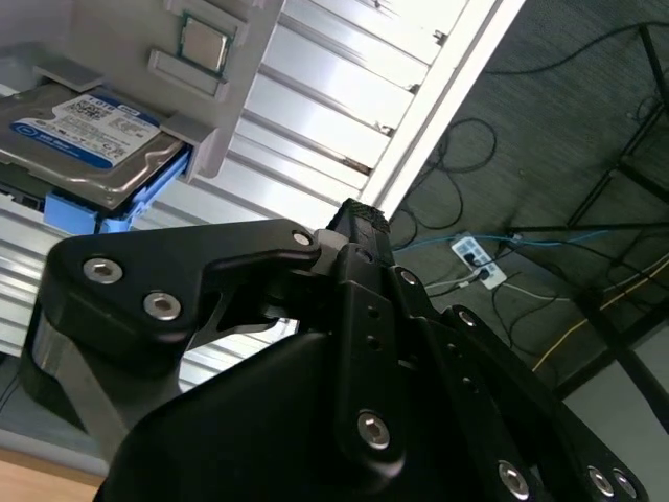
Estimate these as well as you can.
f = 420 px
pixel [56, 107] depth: 27 centimeters.
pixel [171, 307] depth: 7 centimeters.
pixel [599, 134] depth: 116 centimeters.
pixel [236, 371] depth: 7 centimeters.
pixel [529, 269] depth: 137 centimeters.
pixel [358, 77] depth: 33 centimeters.
